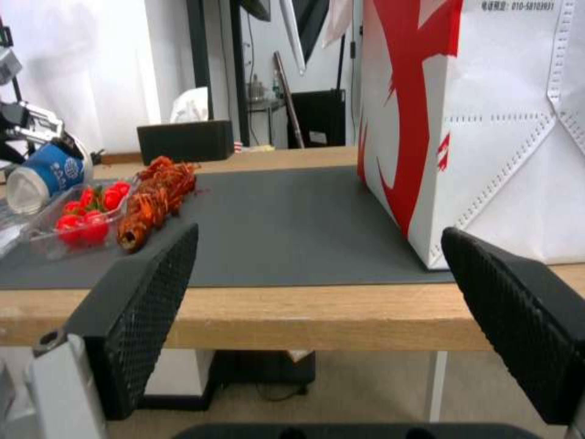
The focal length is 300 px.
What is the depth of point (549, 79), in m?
0.222
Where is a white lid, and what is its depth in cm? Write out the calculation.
Location: (27, 191)
Edge pixels: (10, 206), (39, 177)
Span in the image = sqrt((39 - 10)^2 + (206 - 177)^2) = 41 px
Physical span: about 6.4 cm
Distance = focal length * physical span / span in the image = 300 * 6.4 / 41 = 46.8 cm
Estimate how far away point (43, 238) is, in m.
0.313
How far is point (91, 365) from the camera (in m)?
0.069
